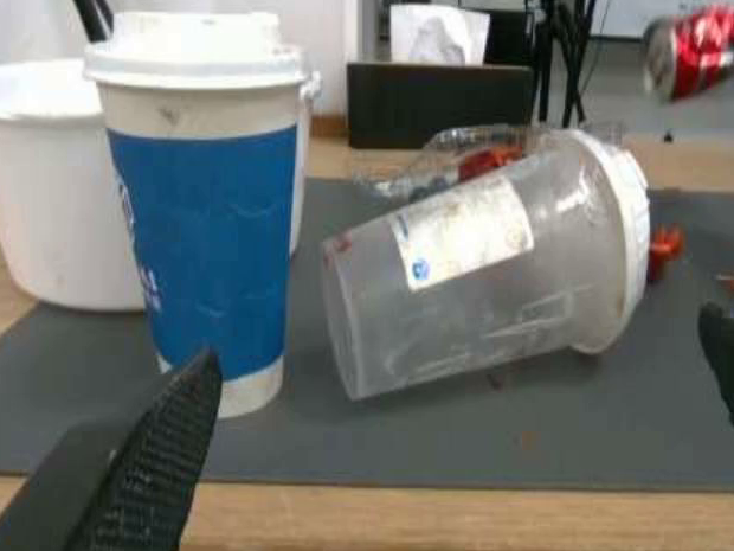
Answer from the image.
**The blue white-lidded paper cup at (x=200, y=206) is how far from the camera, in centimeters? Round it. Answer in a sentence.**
It's roughly 22 cm from the lens.

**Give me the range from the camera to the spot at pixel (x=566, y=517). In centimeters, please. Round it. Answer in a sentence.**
The depth is 21 cm.

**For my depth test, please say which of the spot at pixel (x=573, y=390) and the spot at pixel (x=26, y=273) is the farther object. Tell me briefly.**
The spot at pixel (x=26, y=273), I'd say.

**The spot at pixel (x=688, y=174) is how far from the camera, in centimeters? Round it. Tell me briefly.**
Somewhere near 64 cm.

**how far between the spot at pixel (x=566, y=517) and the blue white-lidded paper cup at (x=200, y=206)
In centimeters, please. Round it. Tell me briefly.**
Best guess: 16 cm.

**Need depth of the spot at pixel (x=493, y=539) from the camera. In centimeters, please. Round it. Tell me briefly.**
Roughly 20 cm from the viewpoint.

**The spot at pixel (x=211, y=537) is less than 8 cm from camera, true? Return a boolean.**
False

